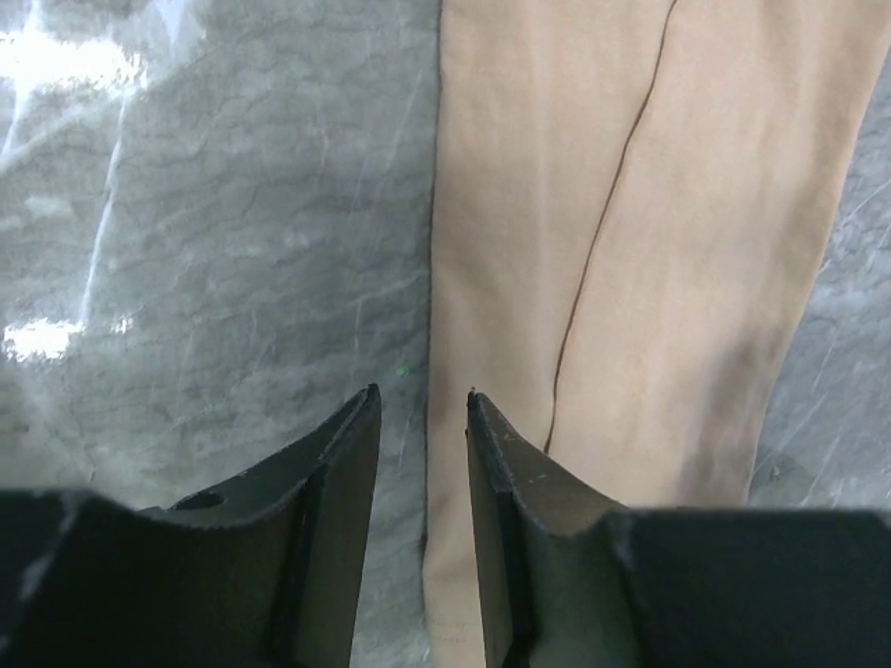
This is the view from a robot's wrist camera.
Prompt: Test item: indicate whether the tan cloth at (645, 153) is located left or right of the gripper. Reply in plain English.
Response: To center on the tan cloth, the arm must translate right.

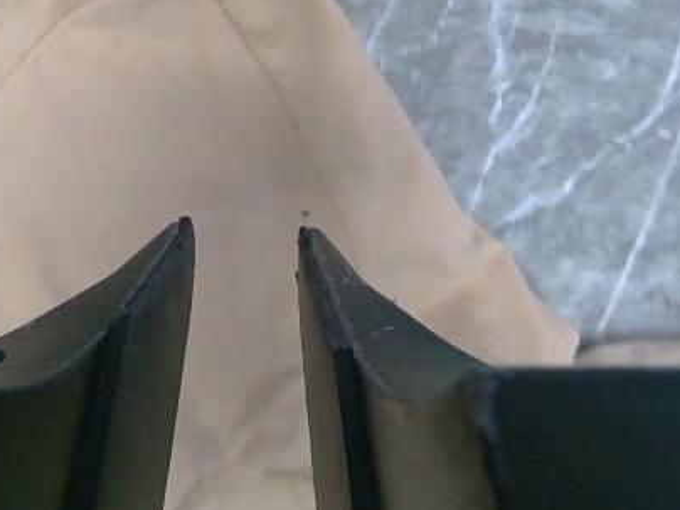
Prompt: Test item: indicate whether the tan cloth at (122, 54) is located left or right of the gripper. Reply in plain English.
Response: To center on the tan cloth at (122, 54), the arm must translate left.

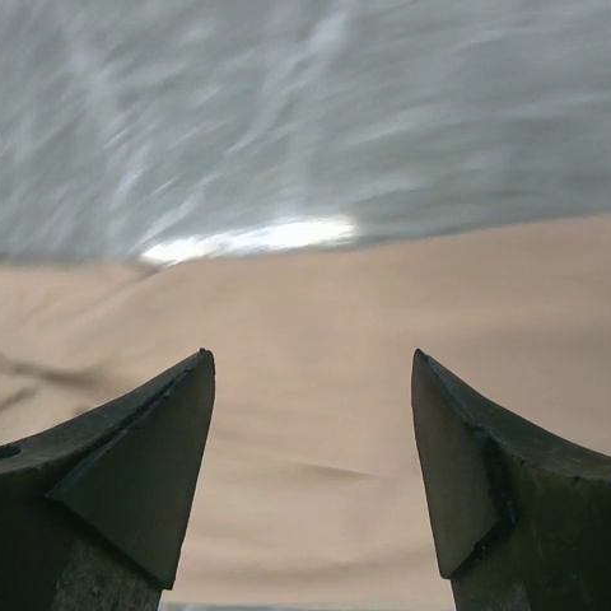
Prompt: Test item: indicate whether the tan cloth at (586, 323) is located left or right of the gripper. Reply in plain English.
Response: To center on the tan cloth, the arm must translate right.

